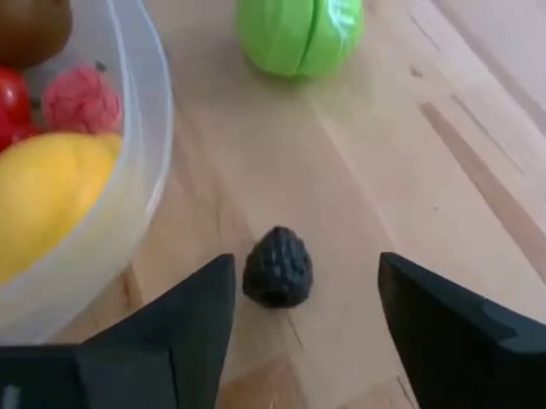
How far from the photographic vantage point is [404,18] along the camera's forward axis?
186 mm

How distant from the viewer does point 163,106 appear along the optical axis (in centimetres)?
10.9

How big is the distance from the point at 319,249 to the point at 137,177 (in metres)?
0.07

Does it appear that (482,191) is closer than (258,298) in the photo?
No

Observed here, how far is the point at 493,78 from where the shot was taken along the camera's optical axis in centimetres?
17.2

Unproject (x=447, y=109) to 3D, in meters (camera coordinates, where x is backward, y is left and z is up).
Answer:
(-0.165, -0.078, 0.043)

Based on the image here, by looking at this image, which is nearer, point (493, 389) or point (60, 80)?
point (493, 389)

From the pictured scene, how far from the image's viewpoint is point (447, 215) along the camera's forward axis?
0.474 ft

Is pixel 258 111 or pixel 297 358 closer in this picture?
pixel 297 358

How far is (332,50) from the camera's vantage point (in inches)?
5.68

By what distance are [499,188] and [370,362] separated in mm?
89

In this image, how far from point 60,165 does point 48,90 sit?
0.05 meters

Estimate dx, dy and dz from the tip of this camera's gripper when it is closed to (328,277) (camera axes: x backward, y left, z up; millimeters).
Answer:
(-25, -9, -7)

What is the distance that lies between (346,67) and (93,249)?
137 mm

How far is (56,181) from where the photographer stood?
0.306 feet

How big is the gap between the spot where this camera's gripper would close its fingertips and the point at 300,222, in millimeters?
35

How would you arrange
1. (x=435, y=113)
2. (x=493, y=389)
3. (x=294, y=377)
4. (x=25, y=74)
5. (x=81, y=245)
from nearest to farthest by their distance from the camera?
(x=493, y=389)
(x=81, y=245)
(x=294, y=377)
(x=25, y=74)
(x=435, y=113)

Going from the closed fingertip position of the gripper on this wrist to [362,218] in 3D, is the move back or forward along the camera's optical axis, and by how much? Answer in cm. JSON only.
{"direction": "forward", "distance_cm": 3.4}

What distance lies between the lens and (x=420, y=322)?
0.08 metres

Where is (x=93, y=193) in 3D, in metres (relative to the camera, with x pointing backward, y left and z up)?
(-0.095, 0.046, 0.003)

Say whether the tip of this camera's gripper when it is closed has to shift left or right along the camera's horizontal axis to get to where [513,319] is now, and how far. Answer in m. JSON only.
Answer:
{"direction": "right", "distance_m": 0.031}

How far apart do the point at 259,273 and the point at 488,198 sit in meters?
0.10

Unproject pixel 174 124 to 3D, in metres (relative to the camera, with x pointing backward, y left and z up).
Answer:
(-0.158, 0.042, 0.034)

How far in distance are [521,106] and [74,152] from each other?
0.18 meters

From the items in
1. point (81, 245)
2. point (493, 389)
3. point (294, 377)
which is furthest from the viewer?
point (294, 377)

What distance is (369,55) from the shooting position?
176mm

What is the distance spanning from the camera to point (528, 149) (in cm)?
15.8
